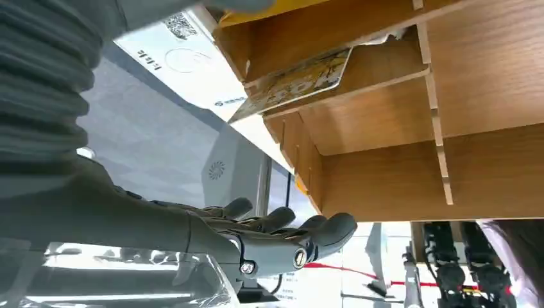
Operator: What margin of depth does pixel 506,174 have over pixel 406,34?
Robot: 0.035 meters
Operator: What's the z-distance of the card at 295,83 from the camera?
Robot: 0.125 meters
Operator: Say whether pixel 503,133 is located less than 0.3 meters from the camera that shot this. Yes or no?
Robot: Yes
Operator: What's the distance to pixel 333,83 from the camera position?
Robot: 0.103 meters
